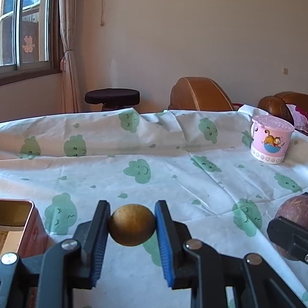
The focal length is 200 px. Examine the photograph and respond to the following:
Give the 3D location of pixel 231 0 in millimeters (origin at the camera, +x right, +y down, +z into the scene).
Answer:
(1046, -1917, 1846)

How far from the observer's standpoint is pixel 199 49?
2.166 meters

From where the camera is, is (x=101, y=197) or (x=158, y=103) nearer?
(x=101, y=197)

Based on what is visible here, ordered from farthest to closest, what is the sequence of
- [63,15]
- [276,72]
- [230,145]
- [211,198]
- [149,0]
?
[276,72] → [149,0] → [63,15] → [230,145] → [211,198]

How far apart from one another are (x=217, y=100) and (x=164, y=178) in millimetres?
1135

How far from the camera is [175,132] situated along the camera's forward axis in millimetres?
408

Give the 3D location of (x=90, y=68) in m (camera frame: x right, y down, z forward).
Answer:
(-0.784, -1.078, 2.281)

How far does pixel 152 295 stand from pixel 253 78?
273.7 cm

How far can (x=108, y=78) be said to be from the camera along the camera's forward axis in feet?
7.691

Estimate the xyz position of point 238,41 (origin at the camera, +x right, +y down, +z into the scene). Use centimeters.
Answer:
(109.6, -139.8, 208.3)

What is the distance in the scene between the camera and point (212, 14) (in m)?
1.960

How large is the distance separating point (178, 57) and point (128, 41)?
636 mm

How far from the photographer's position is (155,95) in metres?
2.436

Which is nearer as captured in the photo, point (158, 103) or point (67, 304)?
point (67, 304)

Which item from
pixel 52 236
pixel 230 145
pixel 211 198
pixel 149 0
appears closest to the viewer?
pixel 52 236

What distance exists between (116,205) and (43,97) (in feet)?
6.273

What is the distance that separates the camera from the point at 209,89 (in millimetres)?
1353

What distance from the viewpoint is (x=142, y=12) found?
1.985m

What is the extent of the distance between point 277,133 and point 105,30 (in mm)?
2412

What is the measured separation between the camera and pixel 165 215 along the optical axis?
0.101m

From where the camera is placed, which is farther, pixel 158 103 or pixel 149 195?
pixel 158 103

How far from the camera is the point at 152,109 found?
8.234ft

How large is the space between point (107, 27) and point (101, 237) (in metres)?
2.590
